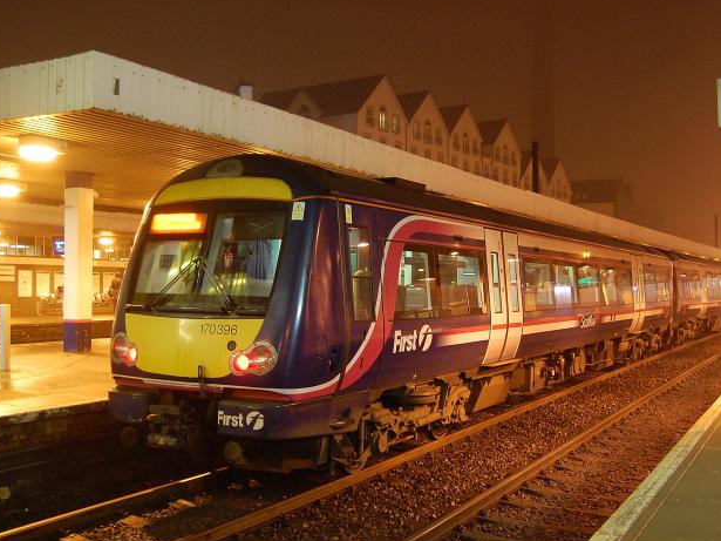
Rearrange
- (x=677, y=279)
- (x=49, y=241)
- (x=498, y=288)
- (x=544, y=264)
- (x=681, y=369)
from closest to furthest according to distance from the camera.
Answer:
(x=498, y=288), (x=544, y=264), (x=681, y=369), (x=677, y=279), (x=49, y=241)

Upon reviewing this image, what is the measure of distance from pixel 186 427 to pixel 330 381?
4.45 ft

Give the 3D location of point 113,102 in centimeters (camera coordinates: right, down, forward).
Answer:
(-317, -215, 954)

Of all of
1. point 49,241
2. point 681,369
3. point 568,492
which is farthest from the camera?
point 49,241

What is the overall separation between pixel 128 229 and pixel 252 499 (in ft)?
70.7

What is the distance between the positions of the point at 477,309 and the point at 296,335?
3.53m

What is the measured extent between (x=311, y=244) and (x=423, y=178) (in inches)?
392

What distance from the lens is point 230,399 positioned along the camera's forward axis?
643 centimetres

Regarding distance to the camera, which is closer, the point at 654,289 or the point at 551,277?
the point at 551,277

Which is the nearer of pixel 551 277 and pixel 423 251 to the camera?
pixel 423 251

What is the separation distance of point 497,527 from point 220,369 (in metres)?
2.77

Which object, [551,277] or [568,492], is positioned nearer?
[568,492]

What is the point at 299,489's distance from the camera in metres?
7.13

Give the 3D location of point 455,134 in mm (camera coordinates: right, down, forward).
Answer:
(8187, -11709, 62445)

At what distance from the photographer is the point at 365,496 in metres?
6.95

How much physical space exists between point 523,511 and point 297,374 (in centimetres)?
249

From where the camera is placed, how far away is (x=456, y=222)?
8856mm

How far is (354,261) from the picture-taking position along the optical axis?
7.00 m

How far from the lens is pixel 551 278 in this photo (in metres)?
11.7

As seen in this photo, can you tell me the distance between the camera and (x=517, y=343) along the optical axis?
1034 cm

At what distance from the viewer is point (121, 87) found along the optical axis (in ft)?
31.6

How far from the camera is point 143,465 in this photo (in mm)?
8640

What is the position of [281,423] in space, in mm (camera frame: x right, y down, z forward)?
(-657, 1279, 6140)
